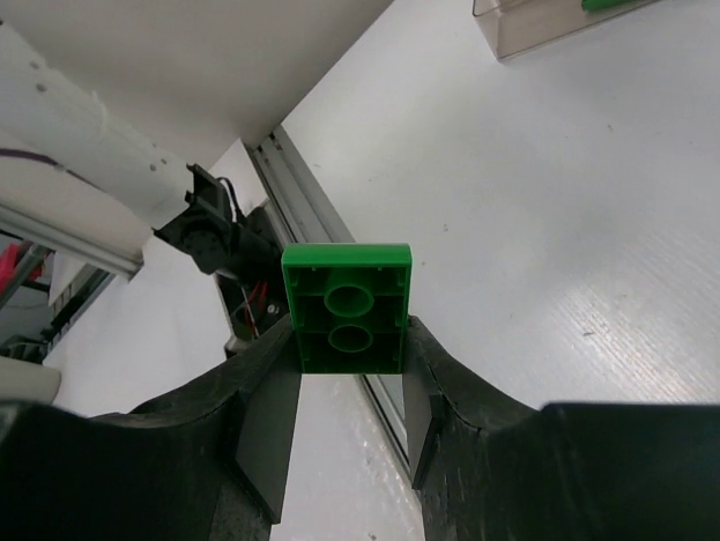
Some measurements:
What's the distance from my viewpoint to point 518,268? Roughly is fine.
Answer:
I'd estimate 37 cm.
I'd like the distance from the camera to point 504,106. Roughly is fine.
Answer:
That's 45 cm.
Depth reading at point 335,410? Roughly is fine.
Answer:
Around 42 cm.
Find the real distance, not the image one, between point 286,102 and point 108,53. Roughly is fine.
Answer:
Estimated: 26 cm.
Point 578,53 vs point 286,102, which is nearer the lens?
Answer:
Point 578,53 is closest.
